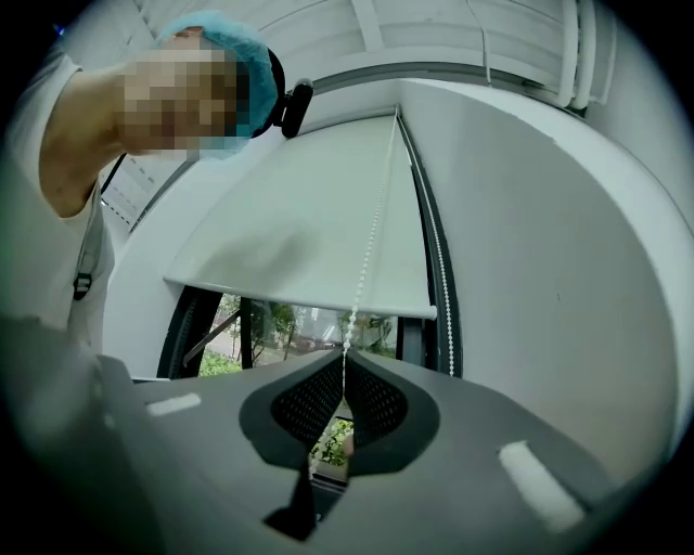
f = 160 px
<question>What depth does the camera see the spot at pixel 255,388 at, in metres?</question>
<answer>0.052 metres</answer>
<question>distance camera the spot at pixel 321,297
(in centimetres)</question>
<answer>27.1 centimetres</answer>
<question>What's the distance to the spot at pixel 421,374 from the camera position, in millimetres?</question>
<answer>67 millimetres</answer>
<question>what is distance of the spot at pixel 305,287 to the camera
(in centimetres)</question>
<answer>28.6 centimetres</answer>
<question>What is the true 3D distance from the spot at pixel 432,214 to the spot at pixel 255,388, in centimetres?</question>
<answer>37.9 centimetres</answer>
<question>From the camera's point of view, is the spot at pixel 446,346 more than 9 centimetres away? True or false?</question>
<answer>True</answer>
